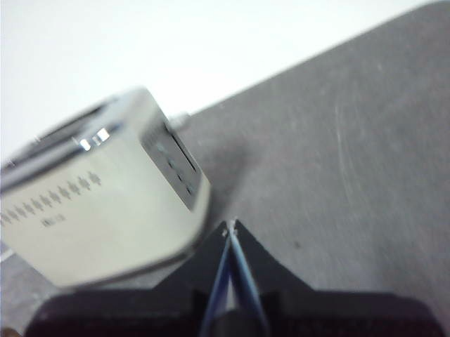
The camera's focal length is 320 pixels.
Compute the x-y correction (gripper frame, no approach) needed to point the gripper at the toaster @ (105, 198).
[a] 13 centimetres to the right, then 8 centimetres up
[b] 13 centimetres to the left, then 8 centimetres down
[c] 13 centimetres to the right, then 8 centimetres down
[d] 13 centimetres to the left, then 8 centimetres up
b
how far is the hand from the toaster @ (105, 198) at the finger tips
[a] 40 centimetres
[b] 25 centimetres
b
